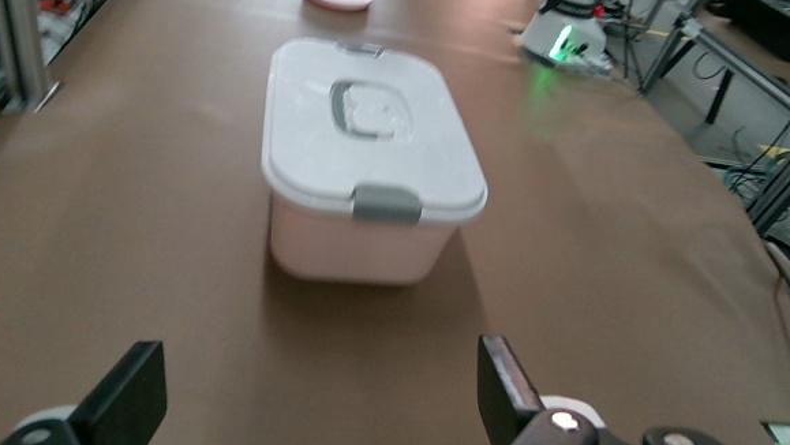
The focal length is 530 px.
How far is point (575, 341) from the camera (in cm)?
60.4
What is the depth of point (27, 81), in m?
0.72
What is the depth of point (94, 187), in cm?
64.2
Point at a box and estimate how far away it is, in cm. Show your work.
Position in the image: (373, 172)
Opposite edges: (263, 155), (481, 170)
Apparent span = sqrt((481 - 263)**2 + (170 - 155)**2) = 219 px
Real span ~ 22.9 cm
Distance = focal length * real span / apparent span = 530 * 22.9 / 219 = 55.4 cm
